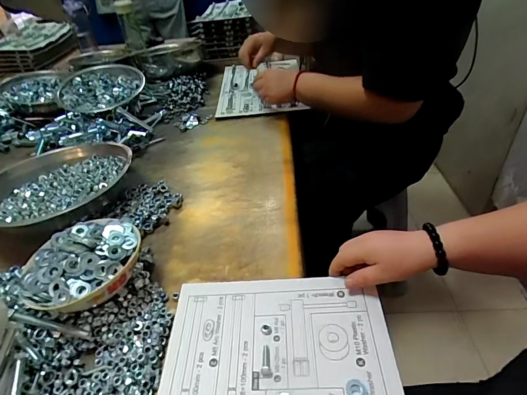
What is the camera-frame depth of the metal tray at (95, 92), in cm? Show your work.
Opposite edges: (56, 98), (145, 79)
Actual size parallel to the image plane ≈ 23.2 cm
Size in the image = √((145 − 56)² + (98 − 79)²) = 91 px
Focal length ≈ 340 px
Distance = focal length × actual size ÷ size in the image = 340 × 23.2 ÷ 91 = 86.7 cm
